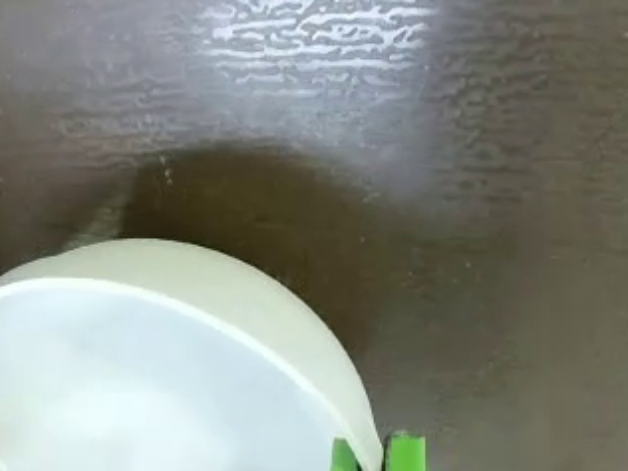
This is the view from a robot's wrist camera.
Point (26, 88) and the bowl located at (132, 412): distance, in mm? Leave out the unit.

90

Can you estimate how far point (142, 269) is from point (251, 157), in mm? Leave out the unit.

47

What's the camera's distance to the bowl located at (132, 412), in mm? Leave out the unit.

185

How distant is point (430, 62) from point (422, 60), in mm? Leave out the unit.

2

How far away does point (26, 88) sit from the point where this was shot, in mm? Leave out the unit.

177

Work out how far point (611, 235) is from the camera's viewpoint. In mm, please. Leave out the unit.

162

Compute the norm of the vector from point (311, 116) to point (611, 235). In mm, please. Leave out the unit.

76

closer to camera: point (142, 269) or point (251, 157)?

point (142, 269)

